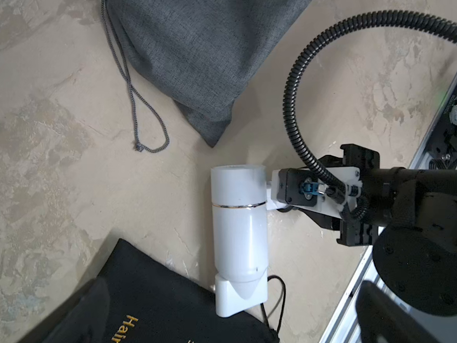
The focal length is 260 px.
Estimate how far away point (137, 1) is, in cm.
26.1
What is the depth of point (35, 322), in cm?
27.5
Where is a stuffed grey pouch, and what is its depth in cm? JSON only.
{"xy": [195, 32], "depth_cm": 26.8}
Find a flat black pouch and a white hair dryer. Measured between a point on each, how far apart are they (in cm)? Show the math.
Flat black pouch: pixel (136, 331), depth ≈ 29.6 cm
White hair dryer: pixel (238, 226), depth ≈ 28.9 cm
Offset in the image plane ≈ 16.3 cm
Depth offset = 29.6 - 28.9 = 0.7 cm
Total distance = sqrt(offset in the image plane^2 + depth offset^2) = sqrt(16.3^2 + 0.7^2) = 16.3 cm
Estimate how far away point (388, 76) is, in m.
0.439
